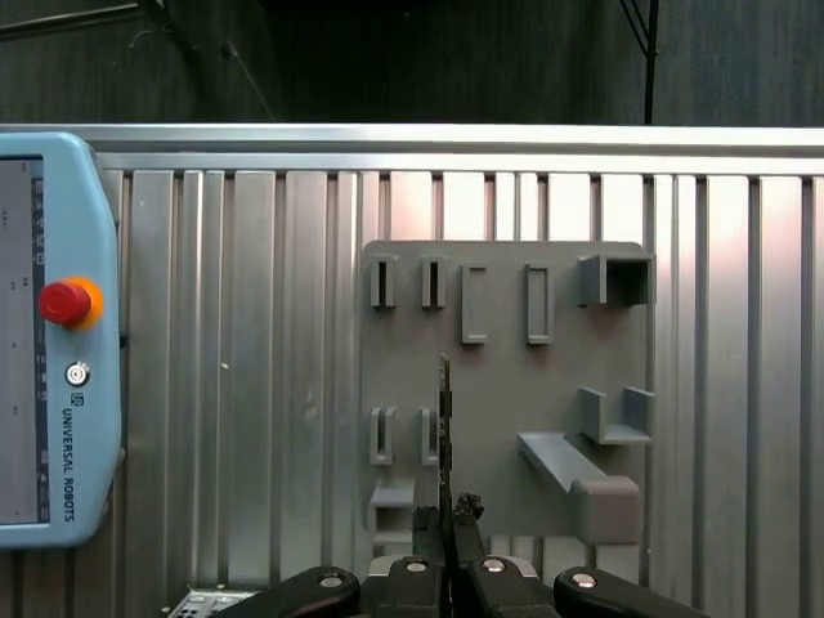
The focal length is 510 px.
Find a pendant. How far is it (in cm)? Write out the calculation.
Pixel: (53, 335)
Edge pixels: (61, 133), (61, 546)
Apparent size = 546 - 133 = 413 px
Actual size ≈ 28.9 cm
Distance from the camera = focal length · actual size / apparent size = 510 · 28.9 / 413 = 35.7 cm
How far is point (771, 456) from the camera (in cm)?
37.6
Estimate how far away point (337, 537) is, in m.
0.38
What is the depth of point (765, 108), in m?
1.20
